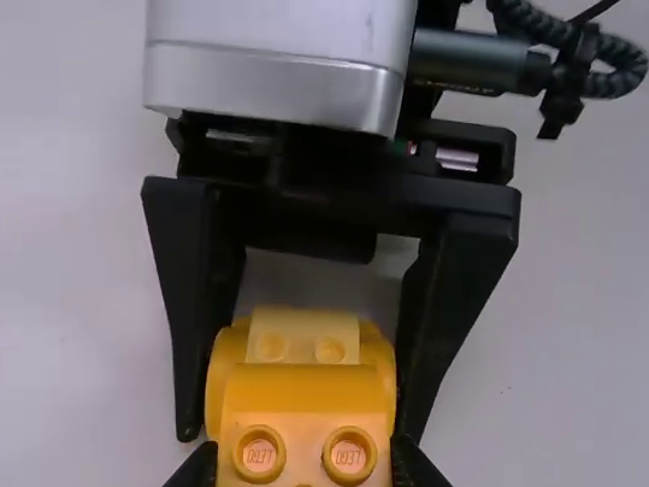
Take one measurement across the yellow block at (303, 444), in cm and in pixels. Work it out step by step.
True size ≈ 3.1 cm
Endpoints: (220, 445), (389, 443)
Size in the image = √((389 − 220)² + (445 − 443)²) = 169 px
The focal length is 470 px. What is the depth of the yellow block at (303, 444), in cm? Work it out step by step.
Distance = focal length × true size / size in the image = 470 × 3.1 / 169 = 8.6 cm
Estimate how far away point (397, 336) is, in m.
0.176
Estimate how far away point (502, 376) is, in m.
0.173
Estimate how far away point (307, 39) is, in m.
0.069
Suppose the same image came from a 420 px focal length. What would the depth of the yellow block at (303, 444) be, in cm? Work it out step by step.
Distance = focal length × true size / size in the image = 420 × 3.1 / 169 = 7.7 cm
